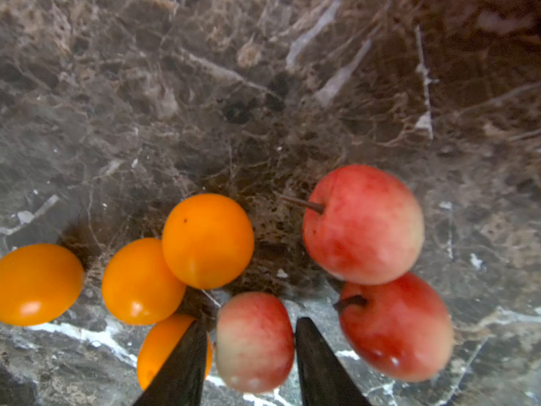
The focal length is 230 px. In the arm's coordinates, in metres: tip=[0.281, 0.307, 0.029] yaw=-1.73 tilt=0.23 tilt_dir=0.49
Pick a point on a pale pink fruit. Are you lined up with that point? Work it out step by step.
Pale pink fruit: pixel (255, 342)
Where the gripper would land: (252, 331)
Gap right in the picture ≈ 0.003 m
Gap up in the picture ≈ 0.008 m (measured parallel to the ground, though from here the point appears below the landing spot)
Picture right, in the arm's axes = (cos(yaw), sin(yaw)) = (cos(-1.73), sin(-1.73)) = (-0.159, -0.987)
Picture up, in the arm's axes = (-sin(yaw), cos(yaw)) = (0.987, -0.159)
Move = gap right × picture right + gap up × picture up = 0.003 × (-0.159, -0.987) + 0.008 × (0.987, -0.159) = (0.007, -0.004) m
Target = tip + move = (0.281, 0.307) + (0.007, -0.004) = (0.288, 0.303) m
Length of the move = √(0.007² + (-0.004)²) = 0.008 m
Lined up (within 0.02 m)? 0.008 < 0.02, so yes
